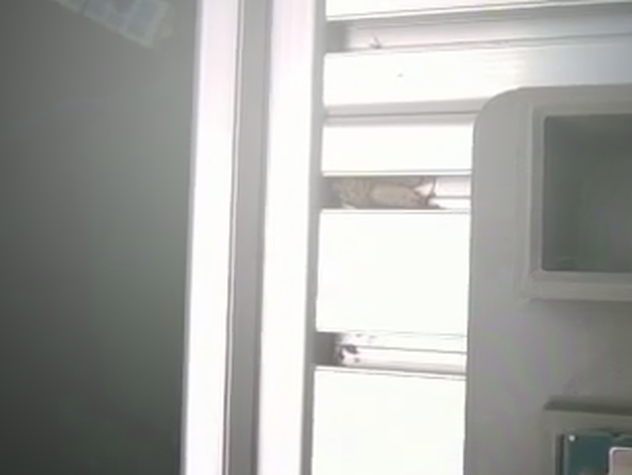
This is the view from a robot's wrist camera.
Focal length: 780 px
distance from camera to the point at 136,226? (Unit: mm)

Looks like 1120mm.

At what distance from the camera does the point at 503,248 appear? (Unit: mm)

I'd estimate 159mm.

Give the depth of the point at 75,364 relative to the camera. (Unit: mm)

It's 1145mm away.

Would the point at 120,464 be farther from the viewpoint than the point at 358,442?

Yes

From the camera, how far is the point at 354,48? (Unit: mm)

Estimated at 184mm.

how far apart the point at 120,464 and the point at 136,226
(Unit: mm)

336mm or so.

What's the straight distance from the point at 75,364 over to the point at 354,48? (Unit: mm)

Approximately 1049mm.

